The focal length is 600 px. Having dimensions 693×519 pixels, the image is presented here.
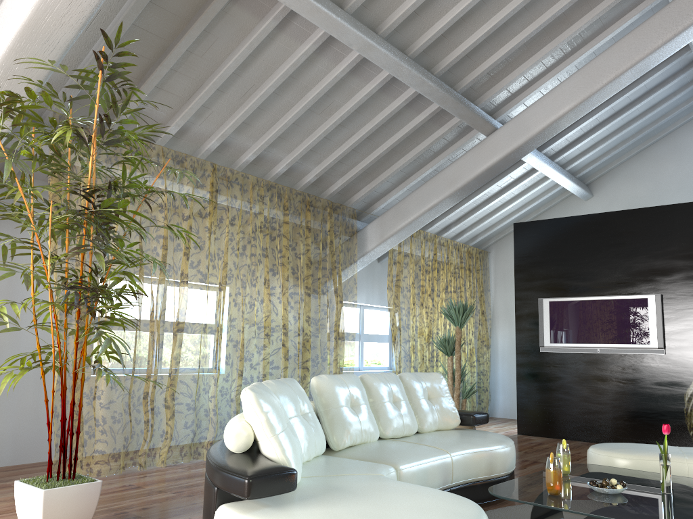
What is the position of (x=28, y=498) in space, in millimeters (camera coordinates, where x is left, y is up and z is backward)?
(1519, -1144, -2870)

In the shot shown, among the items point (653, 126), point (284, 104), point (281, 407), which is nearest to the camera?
point (281, 407)

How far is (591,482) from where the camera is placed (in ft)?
9.44

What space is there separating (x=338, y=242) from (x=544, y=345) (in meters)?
5.60

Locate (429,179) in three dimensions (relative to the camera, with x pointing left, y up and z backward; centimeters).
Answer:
(-91, 88, -662)

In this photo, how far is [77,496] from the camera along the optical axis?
292 centimetres

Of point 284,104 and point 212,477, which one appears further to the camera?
point 284,104

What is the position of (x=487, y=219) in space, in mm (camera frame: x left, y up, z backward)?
(-2034, 571, -8652)

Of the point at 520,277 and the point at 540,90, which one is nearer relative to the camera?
the point at 540,90

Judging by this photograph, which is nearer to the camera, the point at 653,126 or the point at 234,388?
the point at 653,126

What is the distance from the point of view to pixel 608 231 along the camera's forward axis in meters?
6.88

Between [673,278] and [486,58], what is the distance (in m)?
3.13

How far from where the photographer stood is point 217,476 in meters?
2.22

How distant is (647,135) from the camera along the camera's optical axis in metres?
8.12

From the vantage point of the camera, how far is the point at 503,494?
276 centimetres

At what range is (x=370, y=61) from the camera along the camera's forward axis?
507 centimetres

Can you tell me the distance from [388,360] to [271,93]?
5114 mm

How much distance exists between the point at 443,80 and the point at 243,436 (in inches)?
165

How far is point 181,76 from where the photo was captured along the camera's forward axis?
4535 millimetres

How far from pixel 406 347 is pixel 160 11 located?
34.1 feet

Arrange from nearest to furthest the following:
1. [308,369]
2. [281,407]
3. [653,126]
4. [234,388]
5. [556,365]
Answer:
1. [281,407]
2. [556,365]
3. [653,126]
4. [234,388]
5. [308,369]

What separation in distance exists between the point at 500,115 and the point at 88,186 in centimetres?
465

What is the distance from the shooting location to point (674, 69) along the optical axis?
22.4 feet
